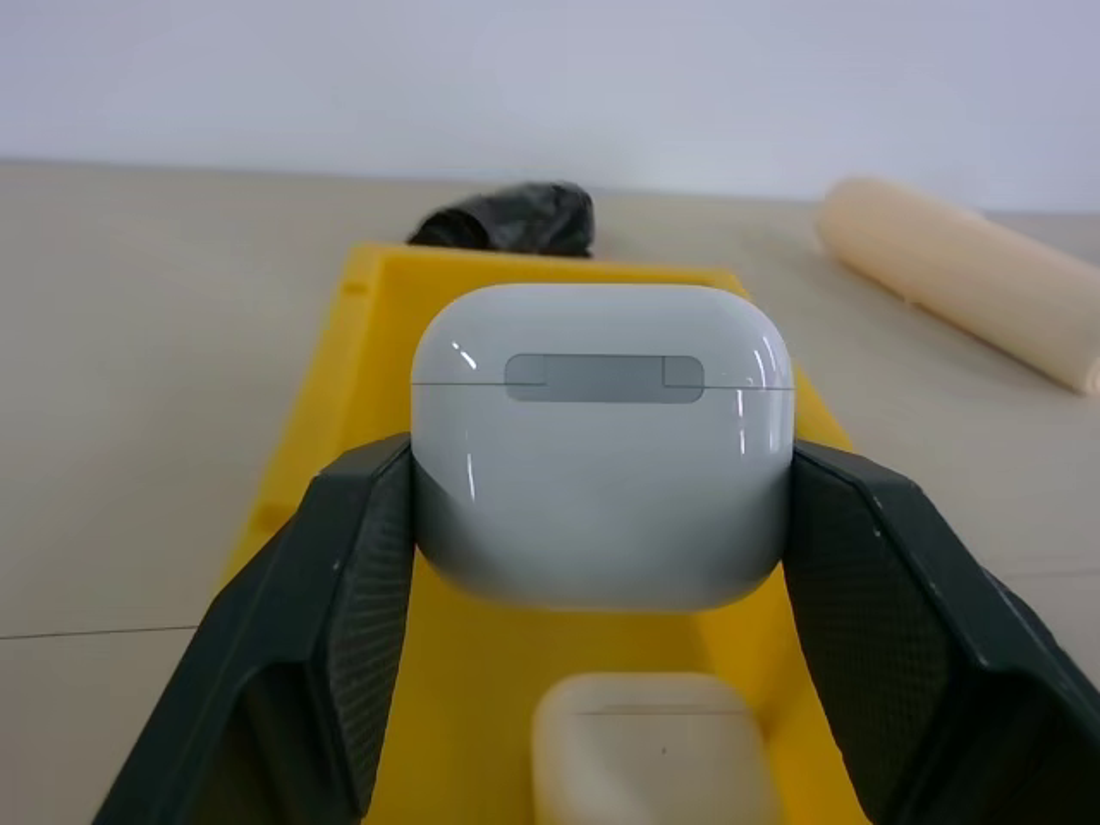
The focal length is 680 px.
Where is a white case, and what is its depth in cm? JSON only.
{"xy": [602, 439], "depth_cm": 8.5}
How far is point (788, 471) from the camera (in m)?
0.089
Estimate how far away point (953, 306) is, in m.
0.422
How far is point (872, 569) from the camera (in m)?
0.068
